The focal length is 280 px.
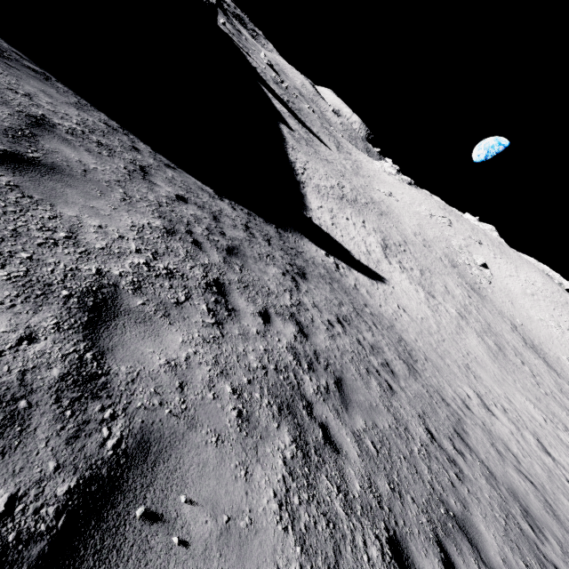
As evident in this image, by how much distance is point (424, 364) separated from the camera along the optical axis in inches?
487

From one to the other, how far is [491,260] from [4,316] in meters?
66.3

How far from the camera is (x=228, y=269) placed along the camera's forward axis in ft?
19.3

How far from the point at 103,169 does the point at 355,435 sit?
6285 millimetres

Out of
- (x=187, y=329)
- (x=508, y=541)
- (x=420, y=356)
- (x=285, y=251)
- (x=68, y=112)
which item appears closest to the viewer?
(x=187, y=329)

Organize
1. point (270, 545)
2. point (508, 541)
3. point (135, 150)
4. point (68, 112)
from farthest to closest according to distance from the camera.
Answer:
point (135, 150), point (68, 112), point (508, 541), point (270, 545)

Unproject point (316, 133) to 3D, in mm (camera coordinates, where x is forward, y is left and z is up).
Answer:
(62969, -7182, 33354)

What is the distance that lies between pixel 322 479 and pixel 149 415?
1.98m

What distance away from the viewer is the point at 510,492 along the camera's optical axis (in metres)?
6.91

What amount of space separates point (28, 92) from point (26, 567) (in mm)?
7272

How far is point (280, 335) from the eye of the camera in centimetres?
520

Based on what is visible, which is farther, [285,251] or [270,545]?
[285,251]

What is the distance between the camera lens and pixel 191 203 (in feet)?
25.4

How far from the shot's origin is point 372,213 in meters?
39.0

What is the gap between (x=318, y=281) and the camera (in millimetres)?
11812

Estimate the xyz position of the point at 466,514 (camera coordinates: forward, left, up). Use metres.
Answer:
(4.70, -3.01, -3.80)

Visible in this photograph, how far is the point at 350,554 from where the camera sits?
8.45 feet

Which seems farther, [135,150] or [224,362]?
[135,150]

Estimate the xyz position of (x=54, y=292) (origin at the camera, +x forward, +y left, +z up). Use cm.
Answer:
(254, 205, -8)

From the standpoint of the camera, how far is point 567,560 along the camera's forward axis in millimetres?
5848

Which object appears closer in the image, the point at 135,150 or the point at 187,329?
the point at 187,329

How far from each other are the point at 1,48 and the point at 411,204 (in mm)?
64503

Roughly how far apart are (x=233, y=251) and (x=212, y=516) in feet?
18.9
